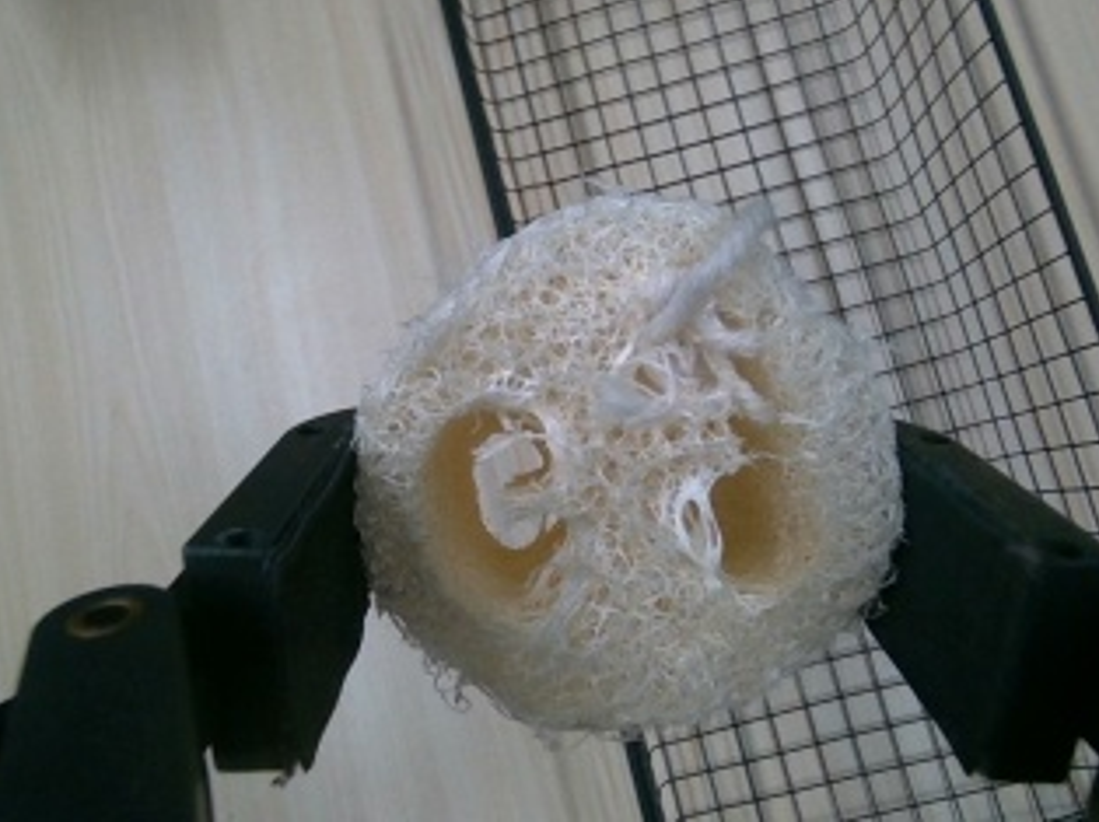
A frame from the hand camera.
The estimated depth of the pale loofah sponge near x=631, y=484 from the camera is 0.072 meters.
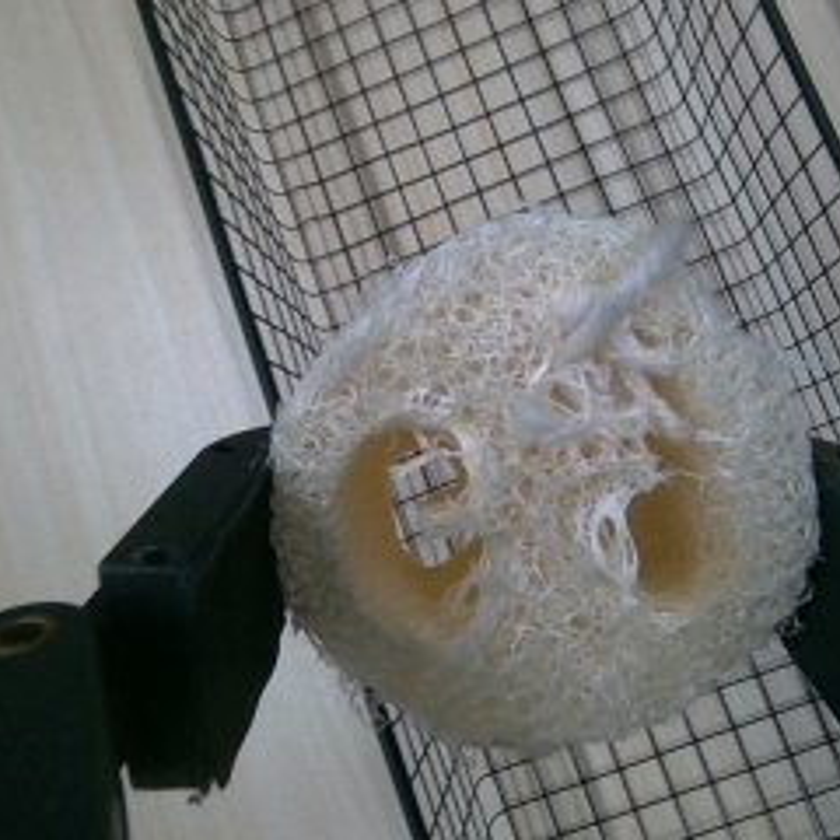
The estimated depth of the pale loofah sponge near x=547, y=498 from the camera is 0.072 meters.
